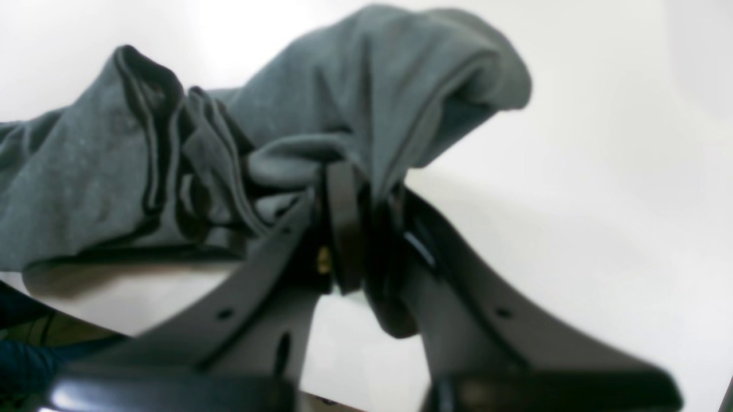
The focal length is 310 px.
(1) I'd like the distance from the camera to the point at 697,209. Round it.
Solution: I'd say 17 cm.
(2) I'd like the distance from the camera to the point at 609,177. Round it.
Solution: I'd say 18 cm.
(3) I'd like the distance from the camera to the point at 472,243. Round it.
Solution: I'd say 20 cm.
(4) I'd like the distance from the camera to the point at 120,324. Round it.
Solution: I'd say 27 cm.
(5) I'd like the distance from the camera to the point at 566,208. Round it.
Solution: I'd say 19 cm.
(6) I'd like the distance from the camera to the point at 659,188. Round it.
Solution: I'd say 18 cm.
